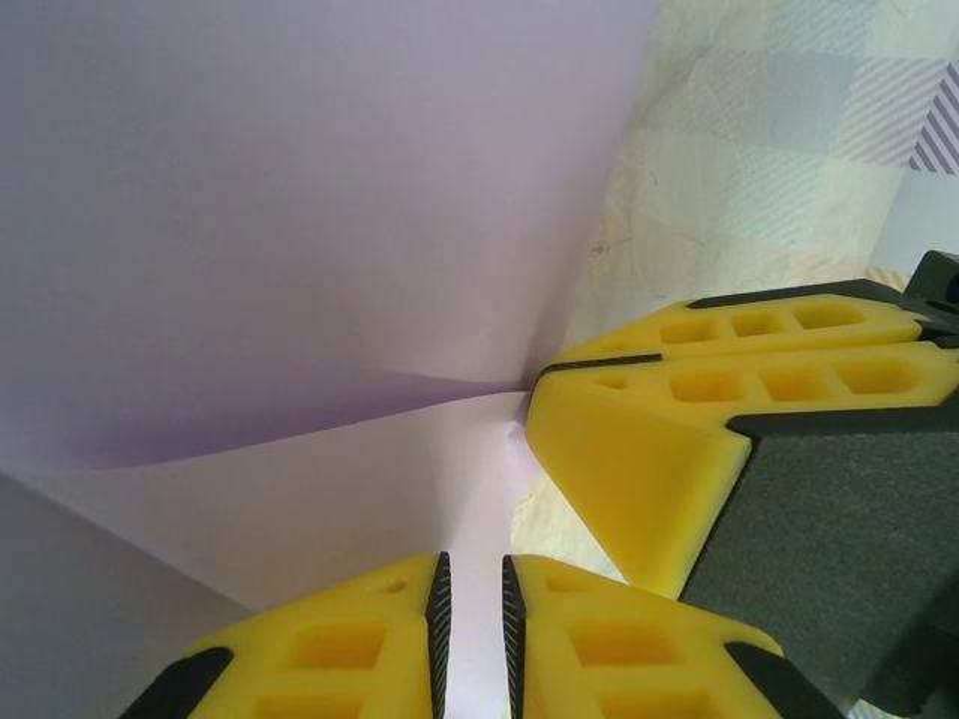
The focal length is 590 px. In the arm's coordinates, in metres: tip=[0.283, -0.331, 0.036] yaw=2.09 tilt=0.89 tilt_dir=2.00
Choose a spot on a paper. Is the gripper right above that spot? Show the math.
Paper: pixel (271, 523)
Going straight down, the gripper lands at: (397, 532)
Offset right in the image ≈ -0.022 m
Offset up in the image ≈ 0.018 m
Image right, in the arm's axes = (cos(yaw), sin(yaw)) = (cos(2.09), sin(2.09)) = (-0.496, 0.868)
Image up, in the arm's axes = (-sin(yaw), cos(yaw)) = (-0.868, -0.496)
Move = offset right × image right + offset up × image up = -0.022 × (-0.496, 0.868) + 0.018 × (-0.868, -0.496) = (-0.005, -0.028) m
New position = tip + move = (0.283, -0.331) + (-0.005, -0.028) = (0.278, -0.359) m
Distance to move = √((-0.005)² + (-0.028)²) = 0.028 m
Lined up (within 0.02 m)? 0.028 ≥ 0.02, so no
